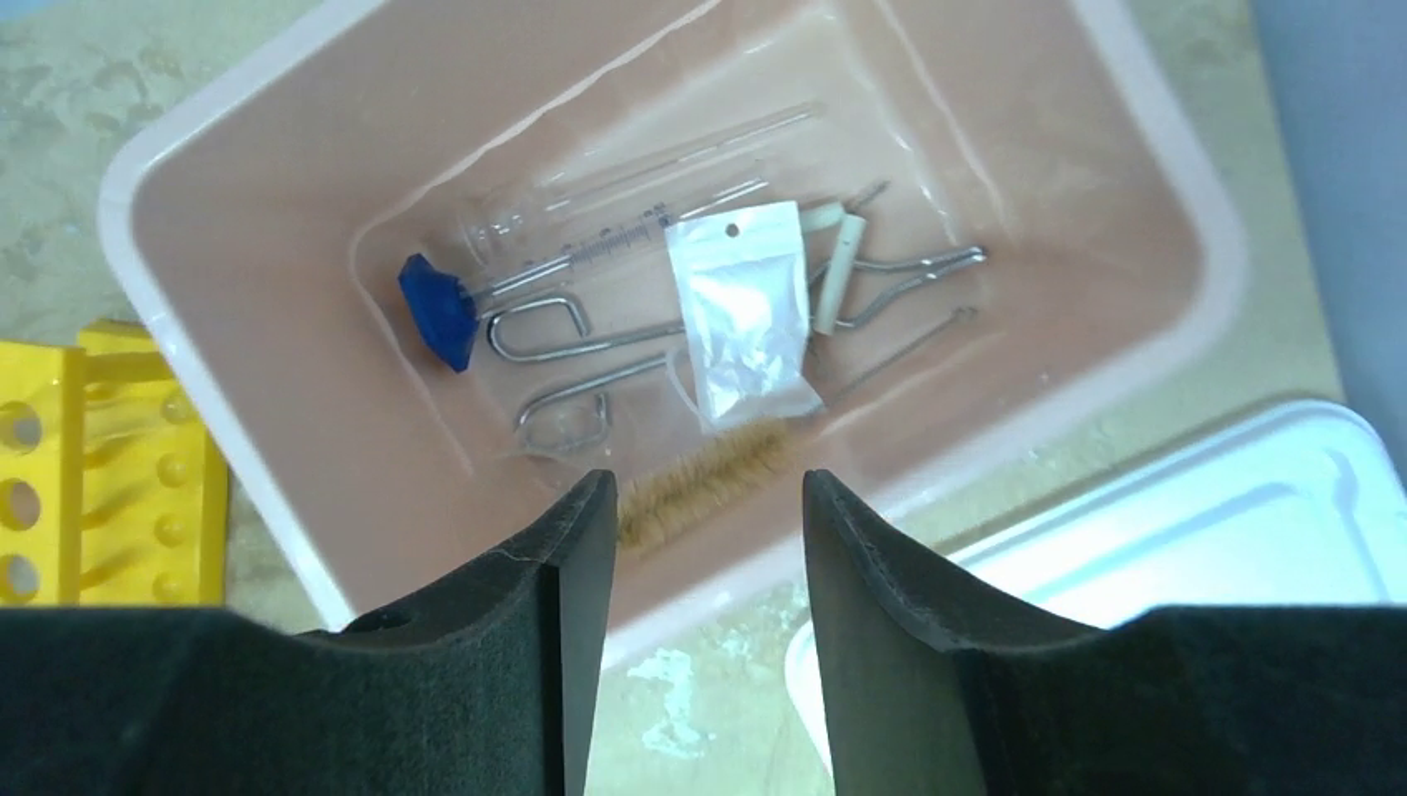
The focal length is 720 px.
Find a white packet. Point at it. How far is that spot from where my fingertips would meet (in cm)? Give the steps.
Where the fingertips would meet: pixel (709, 483), depth ≈ 15.0 cm
White packet: pixel (735, 249), depth ≈ 32.2 cm
Forward = object depth - fingertip depth = 32.2 - 15.0 = 17.2 cm
Right of the fingertips ≈ 1.0 cm
Down from the fingertips ≈ -8.7 cm
Straight-line distance = √(forward² + right² + down²) = √(17.2² + 1.0² + (-8.7)²) = 19.3 cm
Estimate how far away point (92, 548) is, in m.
0.371
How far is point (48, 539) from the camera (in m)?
0.290
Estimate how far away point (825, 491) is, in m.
0.127
